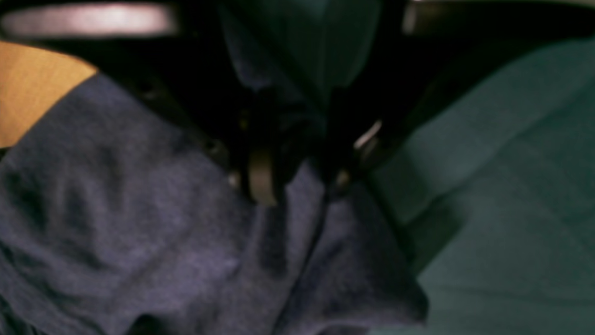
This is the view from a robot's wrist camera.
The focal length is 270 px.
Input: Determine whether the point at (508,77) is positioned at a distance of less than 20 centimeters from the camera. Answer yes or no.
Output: yes
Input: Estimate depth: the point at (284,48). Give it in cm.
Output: The depth is 13.5 centimeters.
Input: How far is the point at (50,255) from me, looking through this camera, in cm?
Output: About 14.5 centimeters from the camera.
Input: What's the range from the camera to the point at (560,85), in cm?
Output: It's about 10.7 centimeters away.
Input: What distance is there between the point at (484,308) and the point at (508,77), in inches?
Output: I'd say 3.9 inches.
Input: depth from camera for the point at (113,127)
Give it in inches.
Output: Maybe 5.7 inches.
